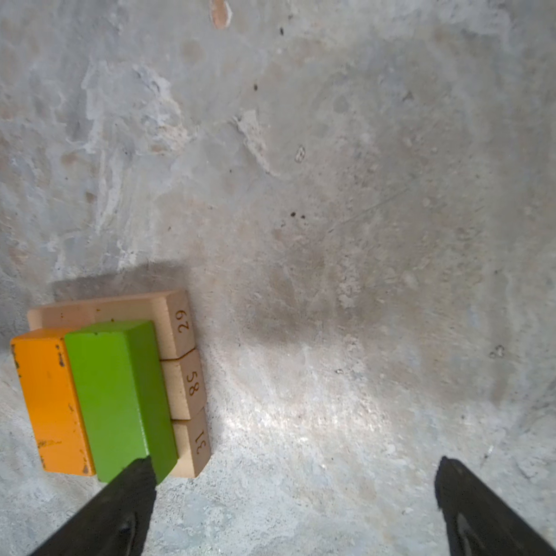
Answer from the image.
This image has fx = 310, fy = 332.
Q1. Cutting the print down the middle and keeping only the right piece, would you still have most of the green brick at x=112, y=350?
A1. No

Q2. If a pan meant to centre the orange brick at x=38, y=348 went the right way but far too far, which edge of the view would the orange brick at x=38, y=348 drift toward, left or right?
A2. Right

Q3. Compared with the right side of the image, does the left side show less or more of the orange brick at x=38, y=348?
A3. More

